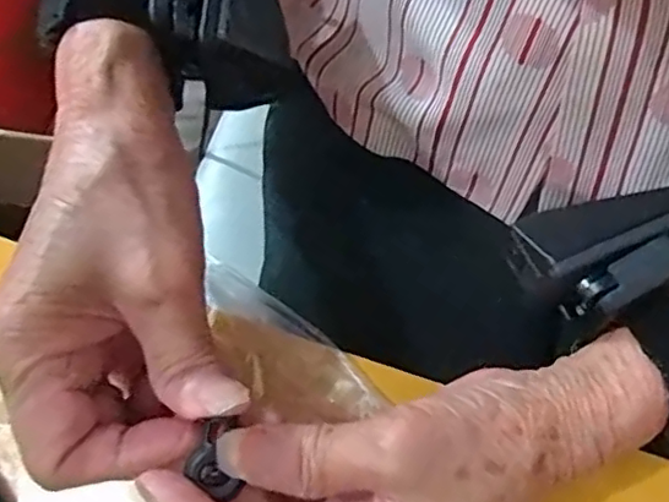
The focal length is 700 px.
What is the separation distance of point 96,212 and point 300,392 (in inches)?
4.07

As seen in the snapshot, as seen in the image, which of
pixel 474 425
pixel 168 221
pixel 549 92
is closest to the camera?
pixel 474 425

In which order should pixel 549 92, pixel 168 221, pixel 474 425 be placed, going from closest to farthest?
pixel 474 425 < pixel 168 221 < pixel 549 92

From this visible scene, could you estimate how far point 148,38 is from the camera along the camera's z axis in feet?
0.81

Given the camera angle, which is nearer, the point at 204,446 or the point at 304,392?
the point at 204,446

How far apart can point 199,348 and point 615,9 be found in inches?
6.82

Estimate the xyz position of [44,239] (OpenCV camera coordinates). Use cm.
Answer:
(-8.2, -0.3, 21.6)

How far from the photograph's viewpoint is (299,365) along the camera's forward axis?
0.28 metres

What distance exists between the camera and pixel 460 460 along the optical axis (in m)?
0.20

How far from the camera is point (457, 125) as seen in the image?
28.5 cm

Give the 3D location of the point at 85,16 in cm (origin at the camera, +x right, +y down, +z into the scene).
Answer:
(-7.9, -7.6, 24.2)

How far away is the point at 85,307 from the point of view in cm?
21.6

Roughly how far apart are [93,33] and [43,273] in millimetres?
82

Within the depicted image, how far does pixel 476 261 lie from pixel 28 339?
180 mm

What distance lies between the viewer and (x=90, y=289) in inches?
8.51

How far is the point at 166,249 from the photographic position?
218 mm

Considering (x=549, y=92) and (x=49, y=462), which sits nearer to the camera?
(x=49, y=462)

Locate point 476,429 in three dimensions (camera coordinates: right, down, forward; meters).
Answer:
(0.042, 0.053, 0.201)

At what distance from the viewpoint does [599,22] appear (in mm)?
225

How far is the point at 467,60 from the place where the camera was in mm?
267

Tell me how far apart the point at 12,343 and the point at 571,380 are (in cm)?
16.5

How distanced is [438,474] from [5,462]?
0.561 feet
